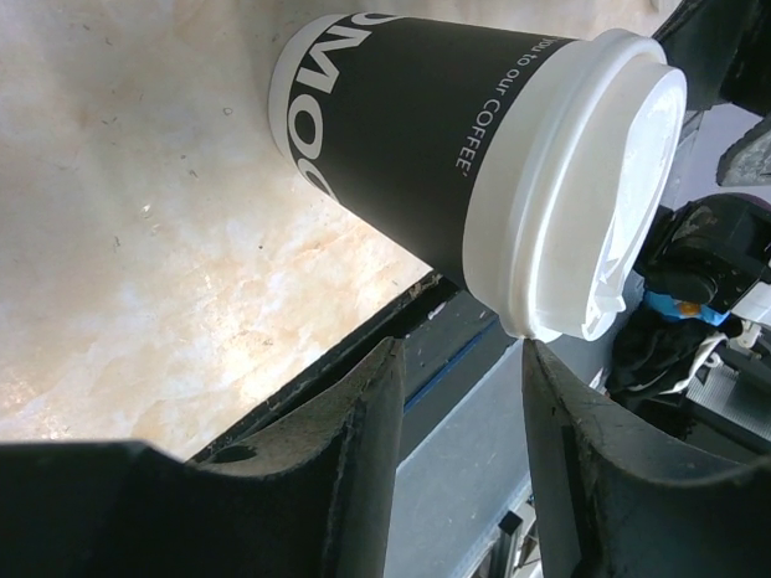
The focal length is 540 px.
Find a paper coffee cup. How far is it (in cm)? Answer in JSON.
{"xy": [484, 137], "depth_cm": 12.9}
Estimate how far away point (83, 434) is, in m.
0.18
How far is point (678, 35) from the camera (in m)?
0.20
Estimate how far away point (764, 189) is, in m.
0.70
